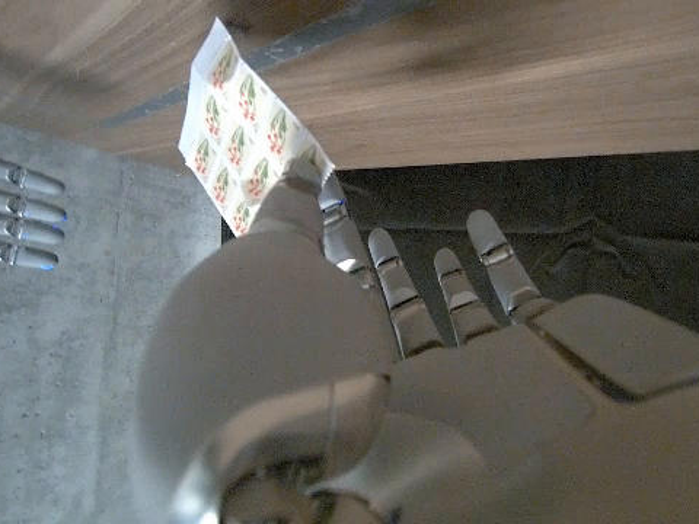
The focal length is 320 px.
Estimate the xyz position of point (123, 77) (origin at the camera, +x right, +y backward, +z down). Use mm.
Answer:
(-219, -349, -166)

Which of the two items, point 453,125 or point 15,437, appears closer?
point 453,125

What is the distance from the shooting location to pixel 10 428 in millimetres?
665

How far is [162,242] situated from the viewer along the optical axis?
32.55 inches

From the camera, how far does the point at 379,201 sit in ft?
1.764

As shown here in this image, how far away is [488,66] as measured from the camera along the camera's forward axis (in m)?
0.221

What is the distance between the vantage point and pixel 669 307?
0.950 feet

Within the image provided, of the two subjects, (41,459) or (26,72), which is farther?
(41,459)

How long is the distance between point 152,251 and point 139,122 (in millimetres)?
397

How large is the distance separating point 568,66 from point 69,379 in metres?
0.942

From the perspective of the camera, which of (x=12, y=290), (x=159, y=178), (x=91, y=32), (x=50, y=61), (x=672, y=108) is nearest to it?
(x=672, y=108)

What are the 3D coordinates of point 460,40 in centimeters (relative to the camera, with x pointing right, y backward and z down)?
(7.2, -20.2, -12.9)

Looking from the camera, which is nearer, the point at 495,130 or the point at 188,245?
the point at 495,130

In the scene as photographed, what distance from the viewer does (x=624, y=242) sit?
31.9 centimetres

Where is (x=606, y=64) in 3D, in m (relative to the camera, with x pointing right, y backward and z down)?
(0.167, -0.197, -0.118)

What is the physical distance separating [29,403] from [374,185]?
2.478 feet

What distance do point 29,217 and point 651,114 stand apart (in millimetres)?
520

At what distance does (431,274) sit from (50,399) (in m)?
0.780

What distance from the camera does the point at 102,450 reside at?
770 millimetres

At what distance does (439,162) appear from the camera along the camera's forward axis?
43.6cm

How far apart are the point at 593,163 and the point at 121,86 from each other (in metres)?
0.519

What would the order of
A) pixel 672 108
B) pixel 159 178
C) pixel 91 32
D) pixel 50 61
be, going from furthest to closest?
pixel 159 178, pixel 50 61, pixel 91 32, pixel 672 108

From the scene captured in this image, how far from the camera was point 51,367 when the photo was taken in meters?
0.699
